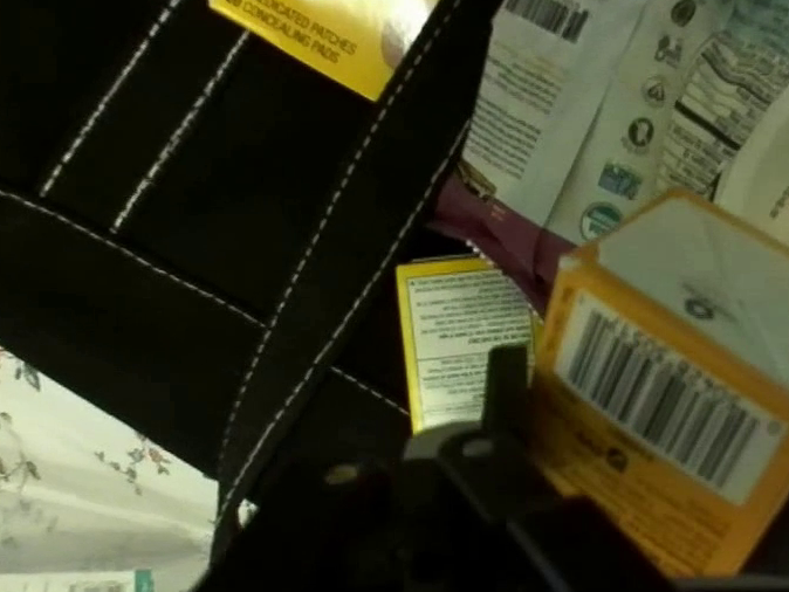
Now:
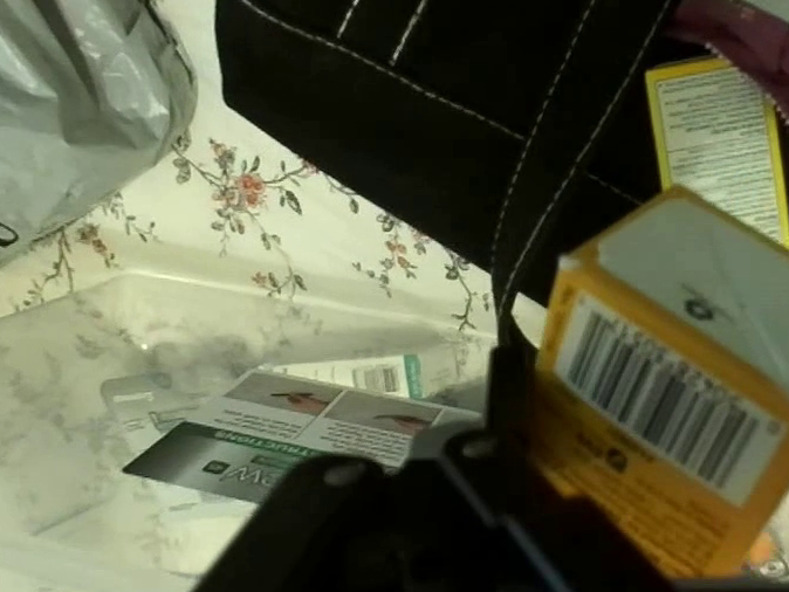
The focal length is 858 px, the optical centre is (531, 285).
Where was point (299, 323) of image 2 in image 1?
[28, 519]
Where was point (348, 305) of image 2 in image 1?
[88, 502]
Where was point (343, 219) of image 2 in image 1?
hidden
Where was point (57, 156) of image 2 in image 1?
out of view
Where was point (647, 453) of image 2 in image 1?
moved
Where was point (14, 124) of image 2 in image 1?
out of view
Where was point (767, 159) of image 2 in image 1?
hidden
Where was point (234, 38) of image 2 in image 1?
out of view
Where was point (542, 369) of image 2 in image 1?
on the gripper
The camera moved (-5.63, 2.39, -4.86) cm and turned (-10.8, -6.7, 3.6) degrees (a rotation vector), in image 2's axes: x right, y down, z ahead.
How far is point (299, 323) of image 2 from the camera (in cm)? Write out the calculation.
Same point in image 1: (28, 519)
Lens distortion: small
With the camera's turn undone = (28, 519) rotated by (10.8, 6.7, -3.6) degrees = (178, 369)
Disparity in x = 178 − 299 = -121 px
Pixels from centre = 178 − 531 = -353 px
Depth = (focal length × move right − pixels from centre × move ahead) / disparity = (858 × (-5.63) − (-353) × (-4.86)) / (-121) = (-4830.54 − 1715.58) / (-121) = -6546.12 / (-121) = 54.1 cm
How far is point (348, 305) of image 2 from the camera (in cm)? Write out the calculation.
Same point in image 1: (88, 502)
Lens distortion: small
With the camera's turn undone = (88, 502) rotated by (10.8, 6.7, -3.6) degrees = (228, 351)
Disparity in x = 228 − 348 = -120 px
Pixels from centre = 228 − 531 = -303 px
Depth = (focal length × move right − pixels from centre × move ahead) / disparity = (858 × (-5.63) − (-303) × (-4.86)) / (-120) = (-4830.54 − 1472.58) / (-120) = -6303.12 / (-120) = 52.5 cm
